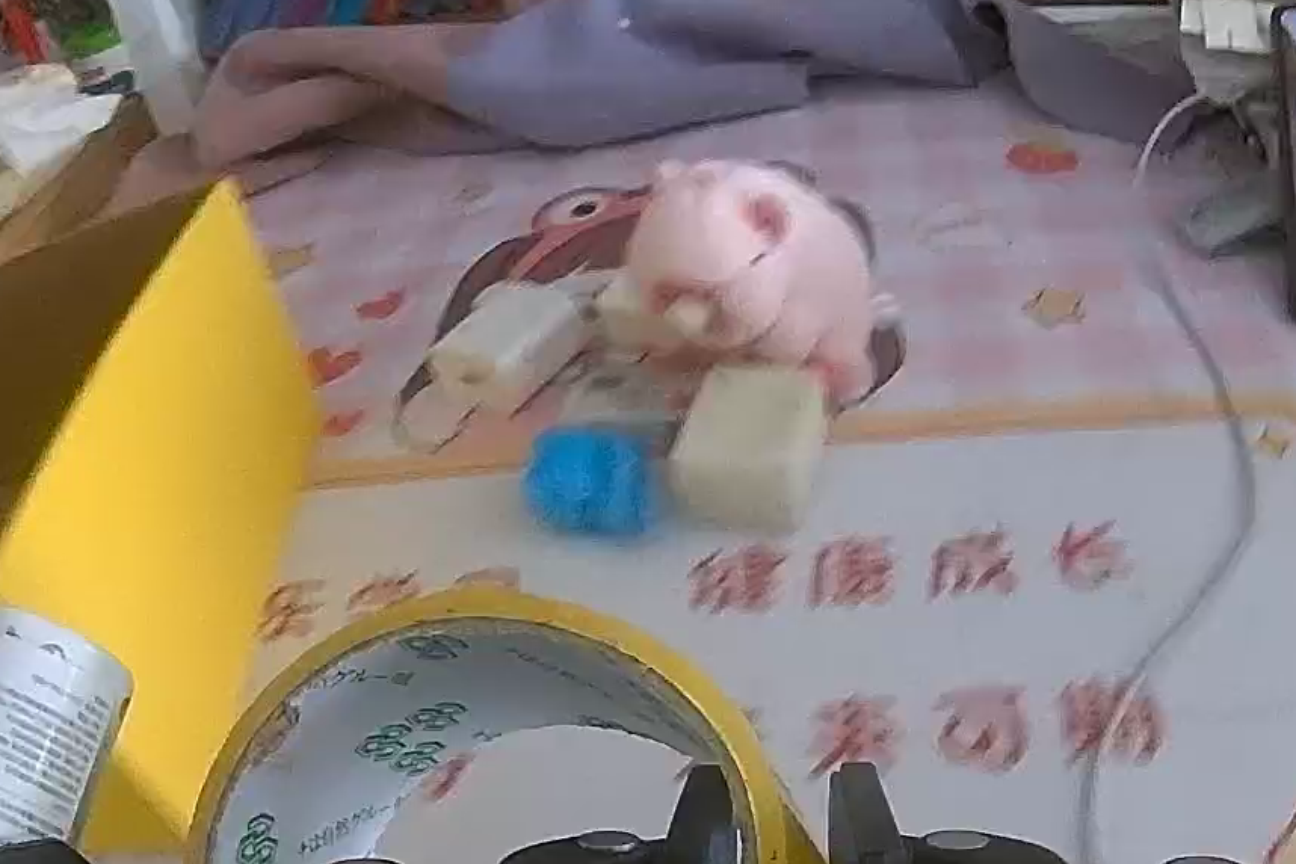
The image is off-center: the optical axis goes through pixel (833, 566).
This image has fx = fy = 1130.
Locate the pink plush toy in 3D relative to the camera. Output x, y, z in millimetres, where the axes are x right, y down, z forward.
(-11, -85, 351)
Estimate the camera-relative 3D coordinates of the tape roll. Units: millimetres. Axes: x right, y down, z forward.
(-55, 25, 149)
